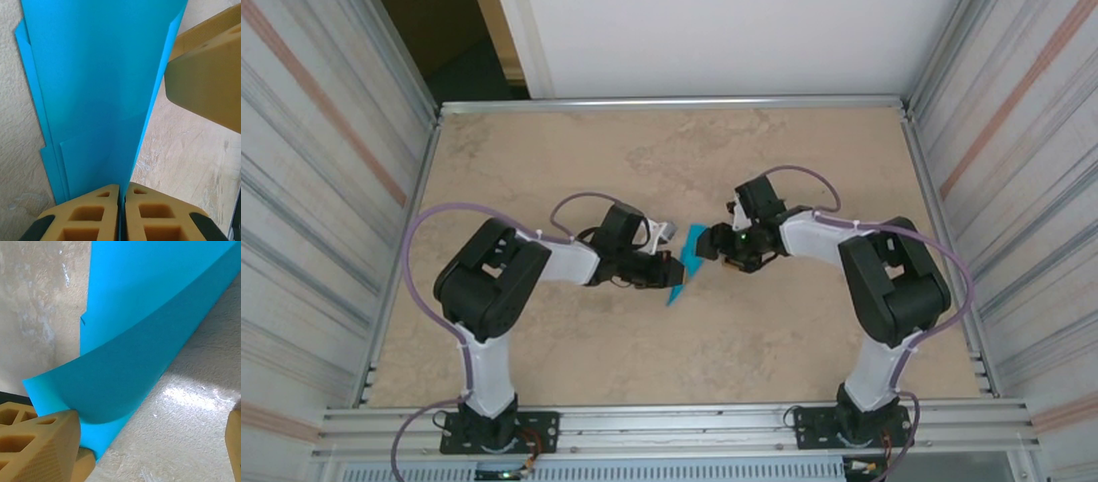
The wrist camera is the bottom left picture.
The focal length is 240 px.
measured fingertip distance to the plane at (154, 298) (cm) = 5
